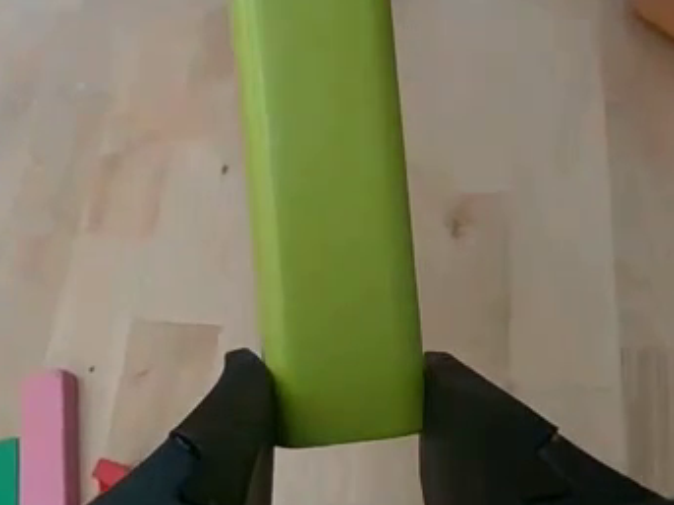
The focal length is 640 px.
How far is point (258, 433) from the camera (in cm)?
7.8
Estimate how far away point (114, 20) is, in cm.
42.8
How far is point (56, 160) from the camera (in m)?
0.391
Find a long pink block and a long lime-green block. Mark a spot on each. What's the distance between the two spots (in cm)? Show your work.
Long pink block: pixel (50, 393), depth ≈ 31.6 cm
Long lime-green block: pixel (315, 50), depth ≈ 9.8 cm
Offset in the image plane ≈ 14.7 cm
Depth offset = 31.6 - 9.8 = 21.8 cm
Distance = √(offset in the image plane² + depth offset²) = √(14.7² + 21.8²) = 26.3 cm
